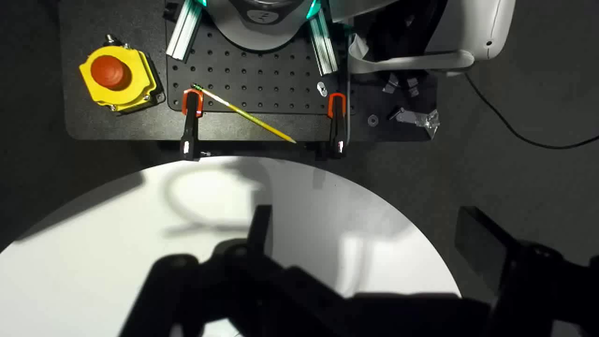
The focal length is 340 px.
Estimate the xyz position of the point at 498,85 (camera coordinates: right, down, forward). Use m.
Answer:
(0.782, -0.338, 1.368)

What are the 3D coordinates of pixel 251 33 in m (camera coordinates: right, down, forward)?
(-0.076, -0.207, 0.517)

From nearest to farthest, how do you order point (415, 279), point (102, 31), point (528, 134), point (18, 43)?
1. point (102, 31)
2. point (415, 279)
3. point (18, 43)
4. point (528, 134)

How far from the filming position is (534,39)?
136.8 centimetres

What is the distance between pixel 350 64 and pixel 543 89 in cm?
125.3

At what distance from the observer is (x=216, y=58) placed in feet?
1.820

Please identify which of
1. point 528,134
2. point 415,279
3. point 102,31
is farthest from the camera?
point 528,134

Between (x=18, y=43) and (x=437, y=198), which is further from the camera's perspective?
(x=437, y=198)

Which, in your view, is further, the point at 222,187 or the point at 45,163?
the point at 45,163

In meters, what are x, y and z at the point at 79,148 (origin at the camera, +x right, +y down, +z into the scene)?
(-0.785, -0.079, 1.217)

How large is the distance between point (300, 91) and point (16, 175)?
1.163 m

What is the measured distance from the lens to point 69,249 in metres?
0.552

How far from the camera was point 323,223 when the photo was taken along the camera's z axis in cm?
62.3

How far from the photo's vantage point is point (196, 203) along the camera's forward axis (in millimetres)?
581

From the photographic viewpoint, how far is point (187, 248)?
58.4cm

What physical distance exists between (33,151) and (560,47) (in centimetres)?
202.8

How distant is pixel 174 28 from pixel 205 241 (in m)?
0.349

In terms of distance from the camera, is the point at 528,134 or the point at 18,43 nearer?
the point at 18,43

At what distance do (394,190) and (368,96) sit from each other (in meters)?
0.871

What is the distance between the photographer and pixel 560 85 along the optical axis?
1403 millimetres

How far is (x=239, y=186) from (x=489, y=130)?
1.250 m

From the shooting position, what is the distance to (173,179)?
57.2 centimetres

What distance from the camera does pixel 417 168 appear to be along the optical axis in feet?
4.624
